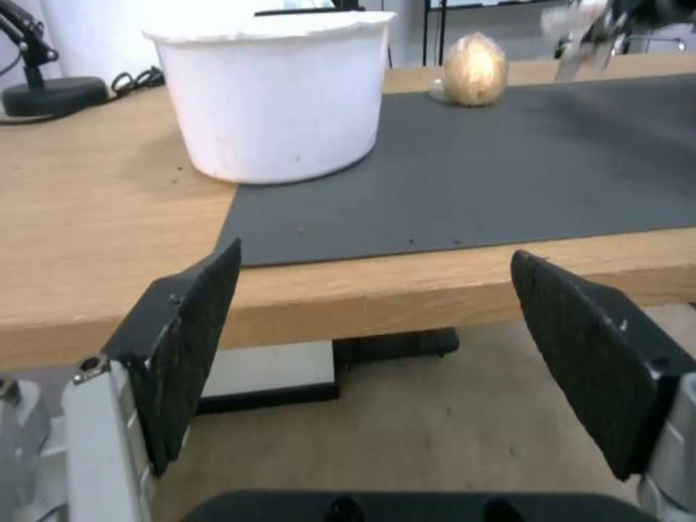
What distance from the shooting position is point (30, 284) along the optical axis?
0.731 feet

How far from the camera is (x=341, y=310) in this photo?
212 mm

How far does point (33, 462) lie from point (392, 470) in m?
1.03

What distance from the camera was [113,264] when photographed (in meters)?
0.23

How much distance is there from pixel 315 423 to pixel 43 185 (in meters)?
0.91

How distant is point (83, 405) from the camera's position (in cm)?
6.9

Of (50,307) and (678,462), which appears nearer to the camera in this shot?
(678,462)

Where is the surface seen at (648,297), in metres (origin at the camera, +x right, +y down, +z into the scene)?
(0.190, 0.016, 0.221)

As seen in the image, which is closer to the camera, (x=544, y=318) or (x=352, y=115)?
(x=544, y=318)

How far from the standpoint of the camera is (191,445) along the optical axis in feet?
3.52

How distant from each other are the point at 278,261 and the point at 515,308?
15.0 centimetres

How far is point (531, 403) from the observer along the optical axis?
3.725ft

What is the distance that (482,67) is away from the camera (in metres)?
0.46

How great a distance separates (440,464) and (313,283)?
93.3cm

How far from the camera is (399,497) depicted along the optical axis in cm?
5.0

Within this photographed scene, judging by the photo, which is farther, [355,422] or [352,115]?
[355,422]

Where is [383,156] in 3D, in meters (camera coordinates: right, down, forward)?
(0.036, -0.082, 0.358)
